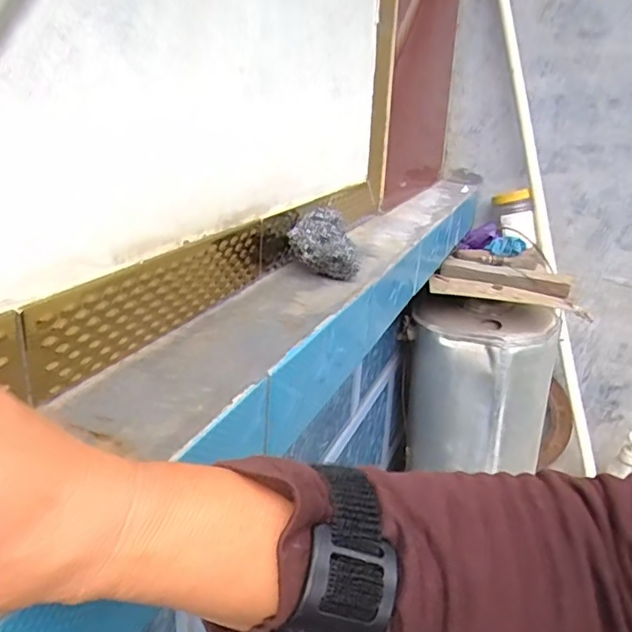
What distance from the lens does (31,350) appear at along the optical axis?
27.7 cm

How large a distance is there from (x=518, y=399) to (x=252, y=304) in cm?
59.3

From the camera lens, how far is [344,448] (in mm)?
838

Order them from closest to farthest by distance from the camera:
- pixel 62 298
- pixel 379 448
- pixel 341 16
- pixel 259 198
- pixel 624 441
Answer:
pixel 62 298
pixel 259 198
pixel 341 16
pixel 379 448
pixel 624 441

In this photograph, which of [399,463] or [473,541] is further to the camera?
[399,463]

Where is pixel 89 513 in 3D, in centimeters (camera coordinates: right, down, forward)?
(-6.8, 6.0, 17.3)

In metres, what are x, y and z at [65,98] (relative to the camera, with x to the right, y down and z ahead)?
(-0.122, -0.106, 0.279)

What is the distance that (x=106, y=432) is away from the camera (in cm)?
27.7

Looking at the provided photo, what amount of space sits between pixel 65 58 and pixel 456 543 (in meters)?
0.280

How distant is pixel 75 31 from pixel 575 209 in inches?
37.81

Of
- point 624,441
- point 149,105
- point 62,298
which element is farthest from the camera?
point 624,441

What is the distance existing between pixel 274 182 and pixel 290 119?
0.201 ft

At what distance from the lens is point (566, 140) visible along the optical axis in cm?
103.7

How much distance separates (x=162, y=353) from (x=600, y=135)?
0.949 metres

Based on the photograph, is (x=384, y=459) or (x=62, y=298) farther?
(x=384, y=459)

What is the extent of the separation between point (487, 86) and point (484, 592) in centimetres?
101.7

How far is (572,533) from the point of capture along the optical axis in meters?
0.225

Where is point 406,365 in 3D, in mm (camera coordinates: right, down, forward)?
(158, 86, 999)

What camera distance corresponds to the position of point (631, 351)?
3.556 feet

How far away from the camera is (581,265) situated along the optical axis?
3.493 feet

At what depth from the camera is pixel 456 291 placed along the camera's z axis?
0.865 metres

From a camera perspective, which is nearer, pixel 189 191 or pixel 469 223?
pixel 189 191

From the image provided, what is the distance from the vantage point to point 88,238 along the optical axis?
0.306 meters
